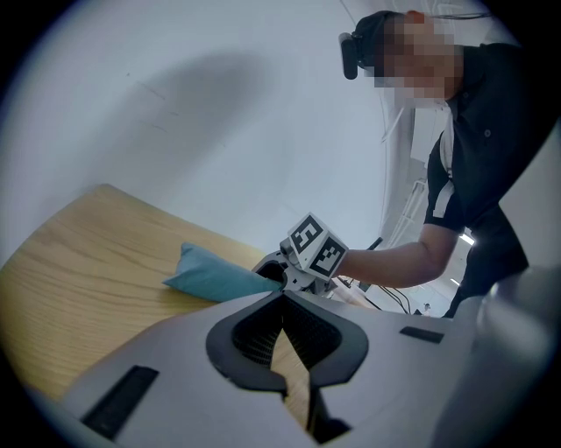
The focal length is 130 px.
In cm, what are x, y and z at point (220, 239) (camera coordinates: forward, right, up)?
(42.3, -20.4, -5.3)

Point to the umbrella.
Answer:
(210, 275)

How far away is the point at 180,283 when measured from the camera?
14.9 centimetres

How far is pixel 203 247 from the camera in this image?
30.9 centimetres

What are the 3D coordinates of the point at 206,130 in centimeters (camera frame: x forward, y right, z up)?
(28.6, -20.1, 25.1)

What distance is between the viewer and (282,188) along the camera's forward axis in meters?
0.532

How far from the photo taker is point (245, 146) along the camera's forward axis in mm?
371

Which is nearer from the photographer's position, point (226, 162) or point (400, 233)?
point (226, 162)

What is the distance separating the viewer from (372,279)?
0.221 meters

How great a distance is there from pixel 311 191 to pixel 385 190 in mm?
1771

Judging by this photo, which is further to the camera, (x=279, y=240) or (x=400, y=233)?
(x=400, y=233)

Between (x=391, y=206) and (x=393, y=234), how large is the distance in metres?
1.621

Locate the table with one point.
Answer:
[88, 262]

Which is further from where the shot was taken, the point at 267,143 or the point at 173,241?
the point at 267,143

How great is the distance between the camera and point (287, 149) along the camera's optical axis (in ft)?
1.515

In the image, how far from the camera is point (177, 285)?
0.484ft

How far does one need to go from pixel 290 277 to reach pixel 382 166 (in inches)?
64.66

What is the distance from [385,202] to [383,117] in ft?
5.391

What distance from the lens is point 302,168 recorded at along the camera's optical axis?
1.794 ft
